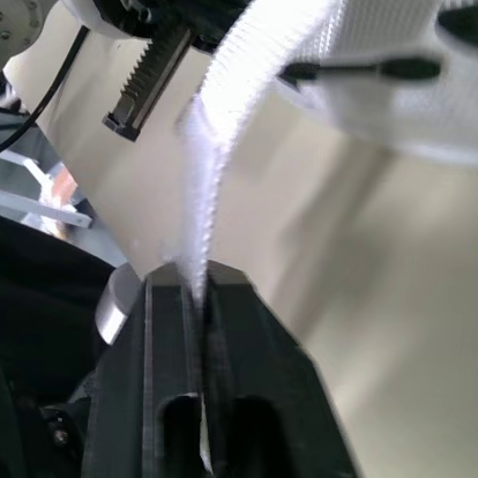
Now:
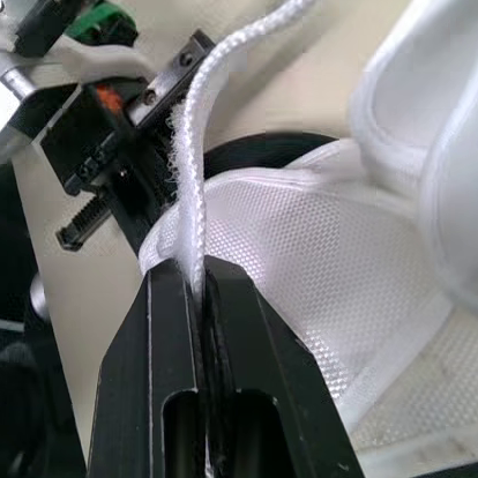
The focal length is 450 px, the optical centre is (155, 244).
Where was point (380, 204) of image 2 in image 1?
out of view
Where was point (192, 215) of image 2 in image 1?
moved
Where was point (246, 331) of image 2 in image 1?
on the gripper
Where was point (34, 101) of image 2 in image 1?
out of view
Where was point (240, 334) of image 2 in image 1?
on the gripper
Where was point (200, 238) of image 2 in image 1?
moved
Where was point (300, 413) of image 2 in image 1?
on the gripper
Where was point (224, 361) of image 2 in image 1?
on the gripper
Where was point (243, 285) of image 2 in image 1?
on the gripper
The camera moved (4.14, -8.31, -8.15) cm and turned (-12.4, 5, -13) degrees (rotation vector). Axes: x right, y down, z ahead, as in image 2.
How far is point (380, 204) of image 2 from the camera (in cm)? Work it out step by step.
Same point in image 1: out of view, so can't triangulate
Estimated depth ≈ 13.9 cm
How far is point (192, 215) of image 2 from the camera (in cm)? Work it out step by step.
Same point in image 1: it moved, so can't triangulate
Estimated depth ≈ 8.5 cm
